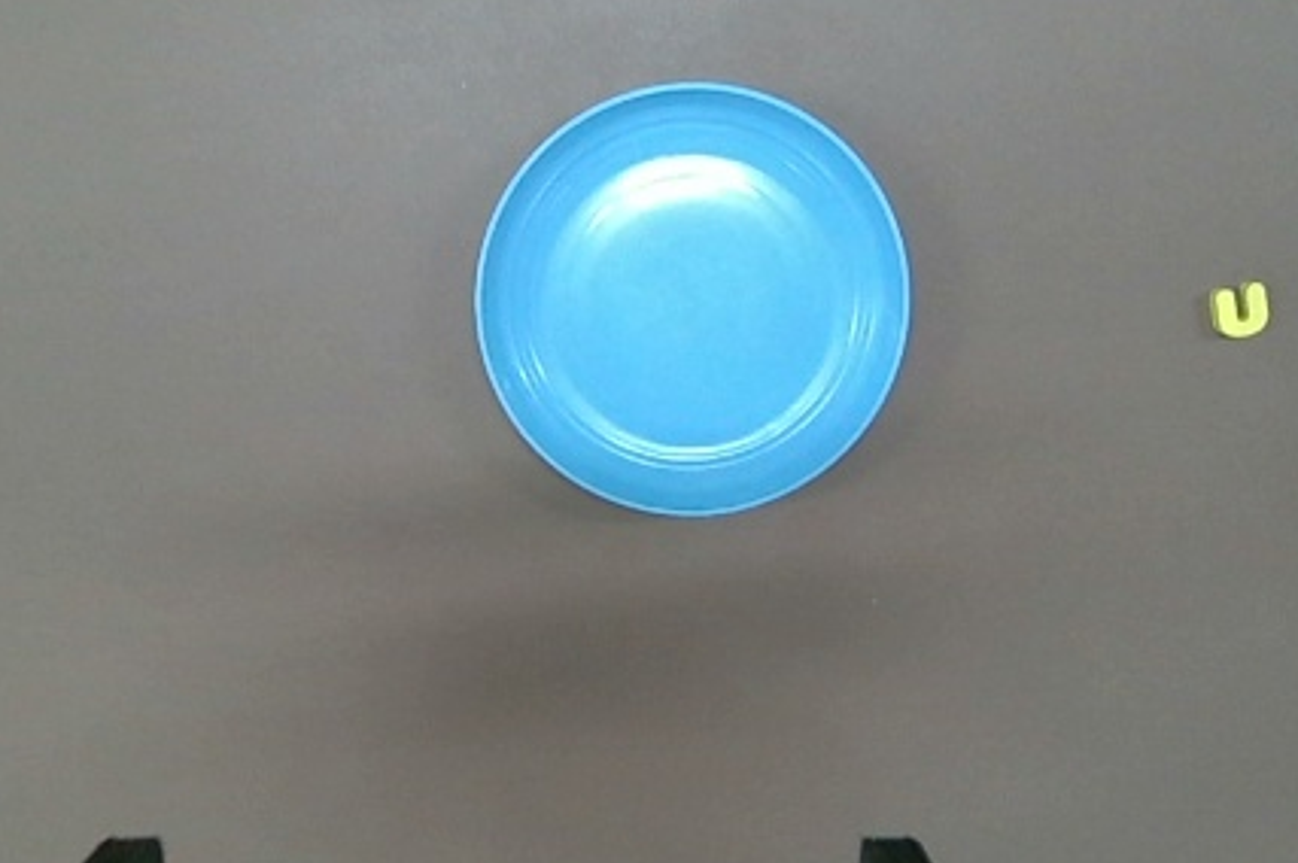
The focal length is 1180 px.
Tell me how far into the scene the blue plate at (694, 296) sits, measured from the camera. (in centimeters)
55.4 cm
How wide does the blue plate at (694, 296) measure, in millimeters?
198 mm
